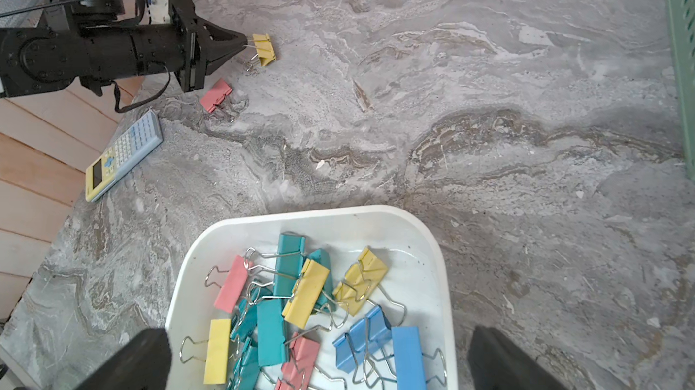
Q1. Is the box seen at <437, 259> less than 270mm from the gripper's fingertips? Return JSON.
A1. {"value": true}

